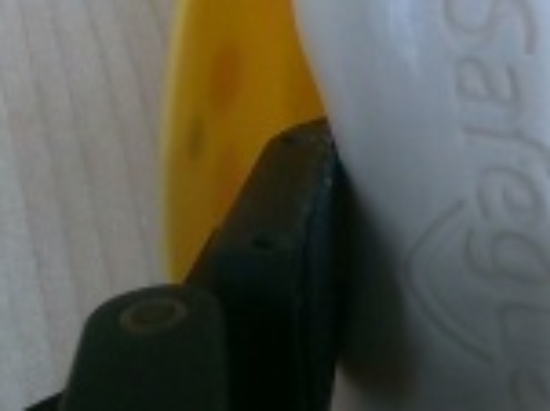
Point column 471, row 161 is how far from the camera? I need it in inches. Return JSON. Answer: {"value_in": 2.7}
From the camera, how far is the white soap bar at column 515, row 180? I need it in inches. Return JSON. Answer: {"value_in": 2.7}
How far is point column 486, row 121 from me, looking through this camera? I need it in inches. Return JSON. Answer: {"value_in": 2.7}
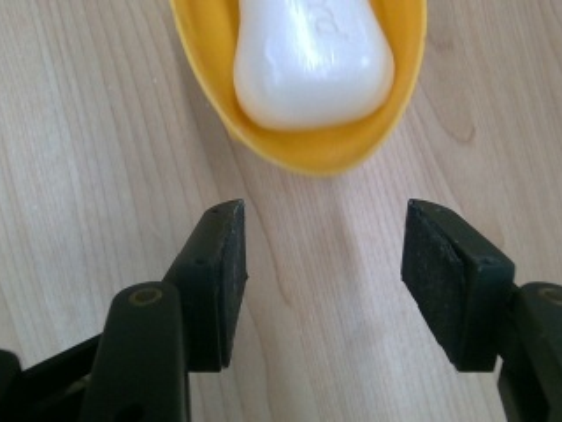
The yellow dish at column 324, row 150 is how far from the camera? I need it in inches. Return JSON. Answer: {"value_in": 4.7}
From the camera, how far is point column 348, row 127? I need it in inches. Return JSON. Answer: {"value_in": 4.7}
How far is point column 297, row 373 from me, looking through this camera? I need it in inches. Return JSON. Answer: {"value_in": 6.4}
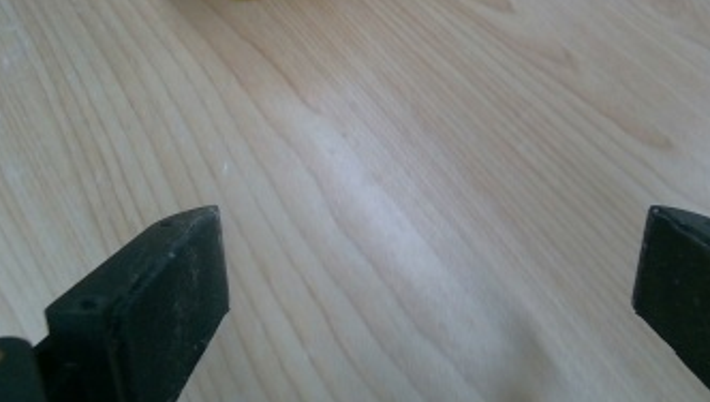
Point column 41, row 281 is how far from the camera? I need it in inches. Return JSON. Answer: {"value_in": 5.9}
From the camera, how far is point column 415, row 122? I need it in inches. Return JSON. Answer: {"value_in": 6.6}
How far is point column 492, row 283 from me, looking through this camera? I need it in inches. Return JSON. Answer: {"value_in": 5.5}
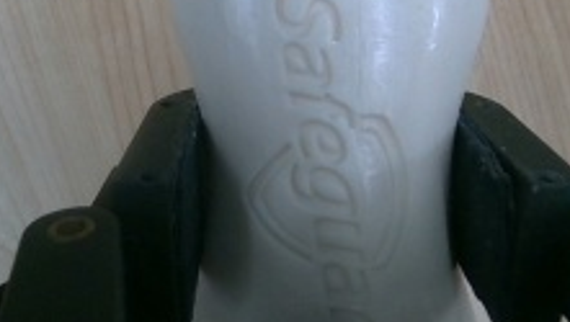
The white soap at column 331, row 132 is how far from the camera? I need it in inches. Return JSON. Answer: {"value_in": 2.9}
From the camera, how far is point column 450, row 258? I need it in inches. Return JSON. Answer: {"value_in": 3.4}
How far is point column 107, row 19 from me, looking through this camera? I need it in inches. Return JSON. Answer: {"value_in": 6.5}
